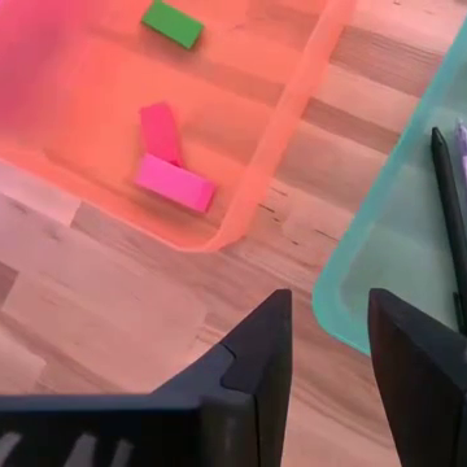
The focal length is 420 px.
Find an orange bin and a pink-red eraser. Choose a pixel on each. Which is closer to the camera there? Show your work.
Orange bin: pixel (69, 65), depth ≈ 31.3 cm
Pink-red eraser: pixel (166, 179), depth ≈ 27.8 cm
Comparison: 27.8 < 31.3
Answer: pink-red eraser
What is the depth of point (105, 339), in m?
0.283
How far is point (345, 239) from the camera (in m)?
0.273
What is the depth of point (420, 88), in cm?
28.0
